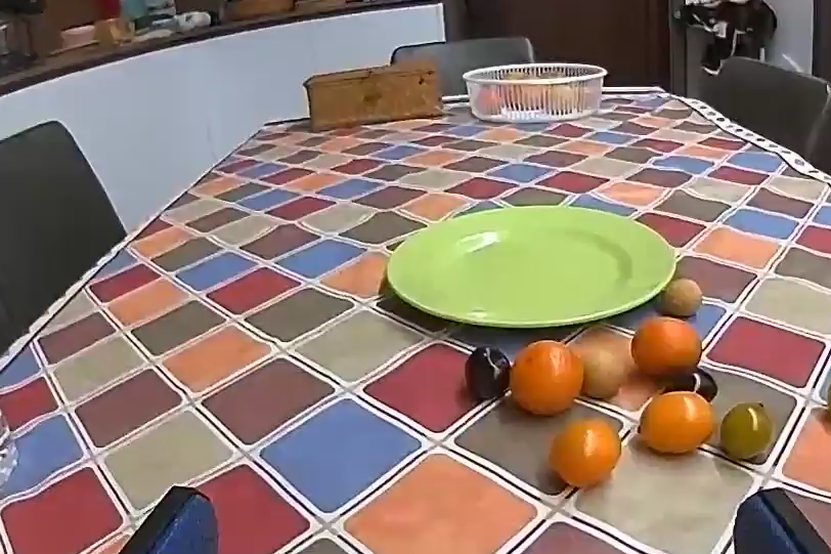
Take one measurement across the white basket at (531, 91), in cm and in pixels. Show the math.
Actual size ~ 23.8 cm
Edge pixels: (467, 94), (601, 89)
Size in pixels = sqrt((601 - 467)**2 + (94 - 89)**2) = 134 px
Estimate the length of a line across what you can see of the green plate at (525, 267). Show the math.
Actual size ~ 21.8 cm
Edge pixels: (388, 266), (674, 266)
Size in pixels = 674 - 388 = 286 px
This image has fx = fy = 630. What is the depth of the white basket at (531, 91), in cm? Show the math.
Distance from the camera = focal length * actual size / size in pixels = 630 * 23.8 / 134 = 111.9 cm
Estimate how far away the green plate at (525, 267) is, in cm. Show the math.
Distance from the camera = focal length * actual size / size in pixels = 630 * 21.8 / 286 = 48.0 cm
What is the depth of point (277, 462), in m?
0.319
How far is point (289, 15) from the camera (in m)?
1.961
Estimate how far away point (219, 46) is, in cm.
196.4
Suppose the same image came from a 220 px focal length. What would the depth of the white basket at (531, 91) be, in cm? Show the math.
Distance from the camera = focal length * actual size / size in pixels = 220 * 23.8 / 134 = 39.1 cm
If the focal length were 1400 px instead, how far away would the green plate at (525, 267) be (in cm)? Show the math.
Distance from the camera = focal length * actual size / size in pixels = 1400 * 21.8 / 286 = 106.7 cm
